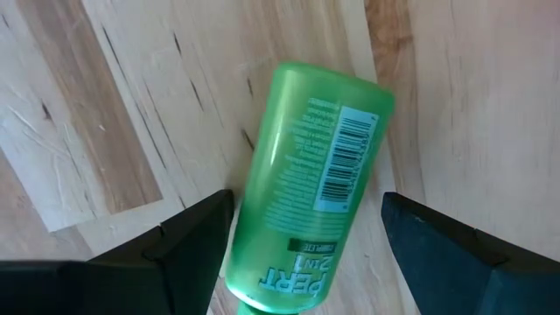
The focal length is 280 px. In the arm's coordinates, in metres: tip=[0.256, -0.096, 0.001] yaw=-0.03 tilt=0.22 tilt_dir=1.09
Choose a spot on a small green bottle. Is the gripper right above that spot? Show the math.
Small green bottle: at (329, 109)
Where the gripper would land: (308, 209)
Offset right in the image ≈ 0.001 m
Offset up in the image ≈ 0.037 m
Image right, in the arm's axes = (cos(yaw), sin(yaw)) = (cos(-0.03), sin(-0.03)) = (1.000, -0.030)
Image up, in the arm's axes = (-sin(yaw), cos(yaw)) = (0.030, 1.000)
Move = offset right × image right + offset up × image up = 0.001 × (1.000, -0.030) + 0.037 × (0.030, 1.000) = (0.002, 0.037) m
Goal = tip + move = (0.256, -0.096) + (0.002, 0.037) = (0.258, -0.059) m
Distance to move = √(0.002² + 0.037²) = 0.037 m
Lined up (within 0.02 m)? 0.037 ≥ 0.02, so no
